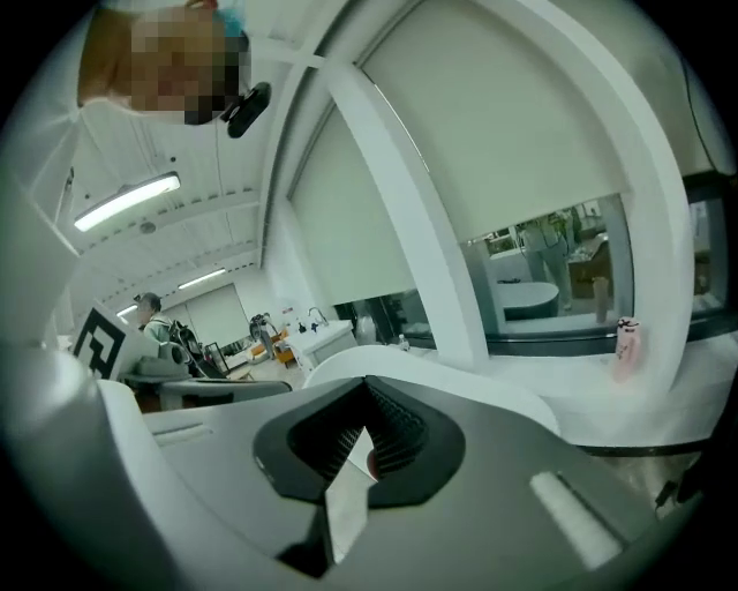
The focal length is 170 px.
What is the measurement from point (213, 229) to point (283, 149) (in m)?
1.927

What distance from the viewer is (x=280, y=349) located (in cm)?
314.9

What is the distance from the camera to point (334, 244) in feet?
5.262

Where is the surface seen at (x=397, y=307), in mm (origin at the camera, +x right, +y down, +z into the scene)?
(286, 155, 1685)

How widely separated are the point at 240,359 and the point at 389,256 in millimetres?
5139

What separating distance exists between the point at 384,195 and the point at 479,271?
0.735 m

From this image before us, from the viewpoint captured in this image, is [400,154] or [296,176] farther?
[296,176]

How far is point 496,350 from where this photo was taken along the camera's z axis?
2.950ft

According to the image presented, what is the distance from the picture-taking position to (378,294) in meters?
1.368

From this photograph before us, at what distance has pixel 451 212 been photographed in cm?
74.8

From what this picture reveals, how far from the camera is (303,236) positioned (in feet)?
6.937

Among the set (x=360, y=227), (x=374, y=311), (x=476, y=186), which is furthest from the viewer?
(x=374, y=311)

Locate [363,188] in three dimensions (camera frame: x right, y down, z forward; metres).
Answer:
(-0.029, -0.711, 1.103)

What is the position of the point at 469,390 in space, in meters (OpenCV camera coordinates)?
(0.487, 0.474, 0.700)

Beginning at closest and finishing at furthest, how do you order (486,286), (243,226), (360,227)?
(486,286) < (360,227) < (243,226)

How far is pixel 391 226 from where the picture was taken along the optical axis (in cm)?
104.4

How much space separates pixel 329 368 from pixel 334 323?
632 mm

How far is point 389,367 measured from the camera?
116.3 cm

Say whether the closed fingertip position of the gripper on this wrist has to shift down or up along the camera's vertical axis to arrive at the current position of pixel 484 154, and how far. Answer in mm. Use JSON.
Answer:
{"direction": "up", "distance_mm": 622}

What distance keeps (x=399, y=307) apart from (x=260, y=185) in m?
2.434

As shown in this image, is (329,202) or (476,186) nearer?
(476,186)

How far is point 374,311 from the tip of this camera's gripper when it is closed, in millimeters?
1544

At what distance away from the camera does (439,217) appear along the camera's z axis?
737mm

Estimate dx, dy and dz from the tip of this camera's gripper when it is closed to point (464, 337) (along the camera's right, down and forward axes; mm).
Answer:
(469, 168, 657)

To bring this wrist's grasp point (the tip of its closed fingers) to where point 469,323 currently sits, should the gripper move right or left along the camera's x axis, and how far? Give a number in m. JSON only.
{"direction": "right", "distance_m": 0.491}

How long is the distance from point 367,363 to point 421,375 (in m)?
0.417
